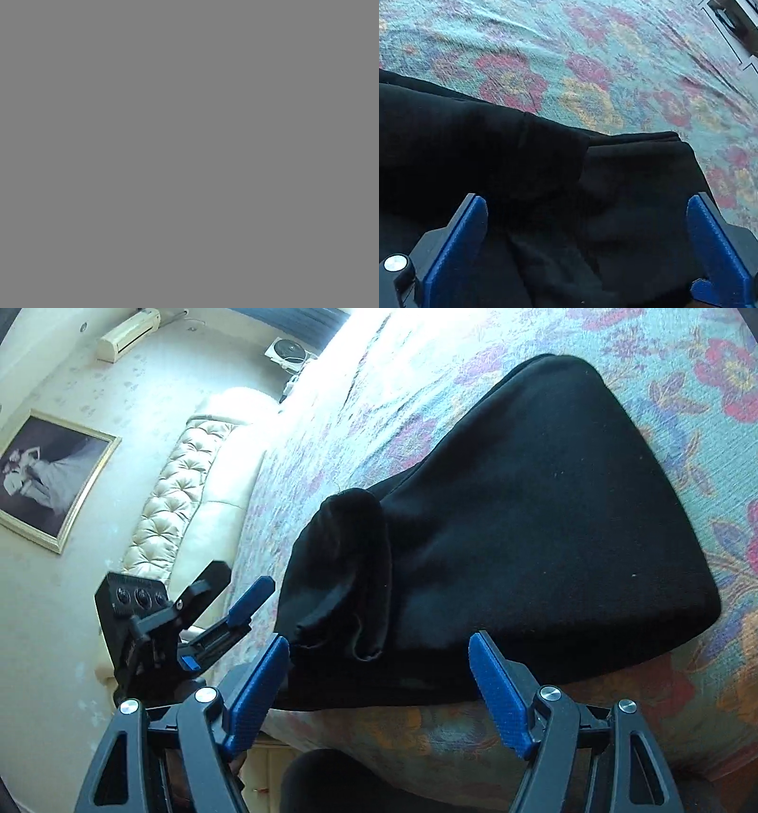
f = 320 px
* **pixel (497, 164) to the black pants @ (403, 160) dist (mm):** 54
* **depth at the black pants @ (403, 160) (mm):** 155
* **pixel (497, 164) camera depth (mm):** 179
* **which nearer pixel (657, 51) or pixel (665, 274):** pixel (665, 274)
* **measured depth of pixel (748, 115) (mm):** 650
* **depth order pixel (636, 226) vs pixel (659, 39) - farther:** pixel (659, 39)
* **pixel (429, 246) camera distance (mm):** 86
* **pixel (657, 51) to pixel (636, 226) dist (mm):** 376
